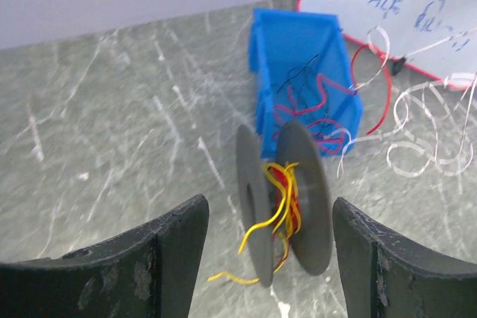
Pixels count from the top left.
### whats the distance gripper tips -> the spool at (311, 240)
Approximately 0.220m.

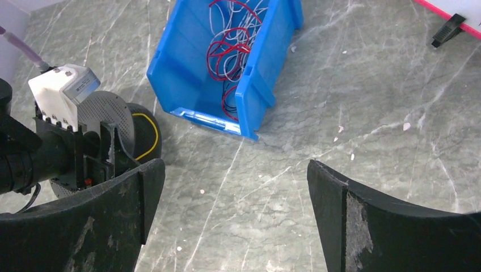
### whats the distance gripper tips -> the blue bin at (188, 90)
Approximately 0.281m.

